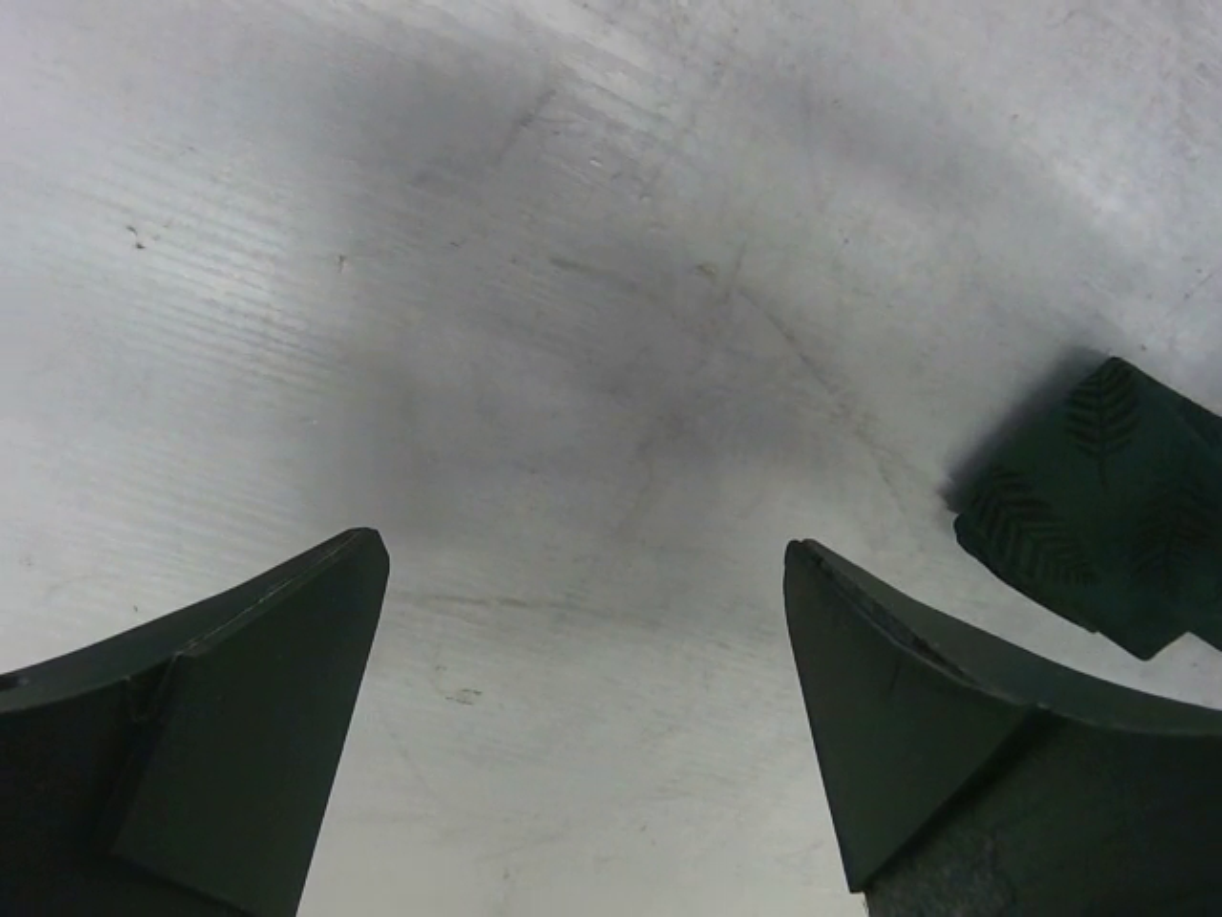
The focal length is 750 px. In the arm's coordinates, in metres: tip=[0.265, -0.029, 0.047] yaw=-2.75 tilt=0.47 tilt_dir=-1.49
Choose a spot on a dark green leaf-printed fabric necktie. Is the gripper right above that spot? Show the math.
Dark green leaf-printed fabric necktie: at (1093, 511)
Where the gripper would land: (565, 475)
Gap right in the picture: about 0.115 m
Gap up in the picture: about -0.001 m
Picture right, in the arm's axes = (cos(yaw), sin(yaw)) = (cos(-2.75), sin(-2.75)) = (-0.924, -0.382)
Picture up, in the arm's axes = (-sin(yaw), cos(yaw)) = (0.382, -0.924)
Move = gap right * picture right + gap up * picture up = 0.115 * (-0.924, -0.382) + (-0.001) * (0.382, -0.924) = (-0.107, -0.043) m
Goal = tip + move = (0.265, -0.029) + (-0.107, -0.043) = (0.158, -0.072) m
Distance to move = sqrt((-0.107)^2 + (-0.043)^2) = 0.115 m
Lined up (within 0.02 m)? 0.115 >= 0.02, so no
